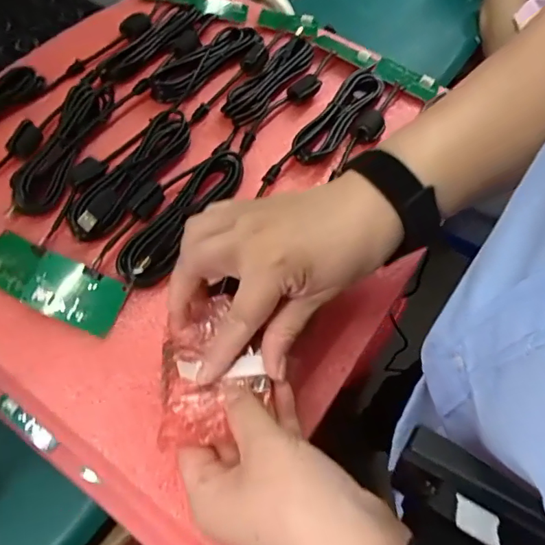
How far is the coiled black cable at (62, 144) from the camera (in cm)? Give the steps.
Edges: (103, 84), (26, 215)
Real size ≈ 13.5 cm
Apparent size = √((103 - 26)² + (215 - 84)²) = 152 px
Focal length ≈ 480 px
Distance from the camera = focal length · real size / apparent size = 480 · 13.5 / 152 = 42.6 cm
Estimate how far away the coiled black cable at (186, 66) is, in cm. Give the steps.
Edges: (153, 99), (251, 28)
Real size ≈ 12.4 cm
Apparent size = √((251 - 153)² + (99 - 28)²) = 121 px
Distance from the camera = focal length · real size / apparent size = 480 · 12.4 / 121 = 49.2 cm
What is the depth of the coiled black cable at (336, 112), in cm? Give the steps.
Edges: (376, 75), (298, 161)
Real size ≈ 11.1 cm
Apparent size = √((376 - 298)² + (161 - 75)²) = 116 px
Distance from the camera = focal length · real size / apparent size = 480 · 11.1 / 116 = 45.9 cm
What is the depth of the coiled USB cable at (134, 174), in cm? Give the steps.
Edges: (186, 120), (74, 236)
Real size ≈ 13.9 cm
Apparent size = √((186 - 74)² + (236 - 120)²) = 161 px
Distance from the camera = focal length · real size / apparent size = 480 · 13.9 / 161 = 41.4 cm
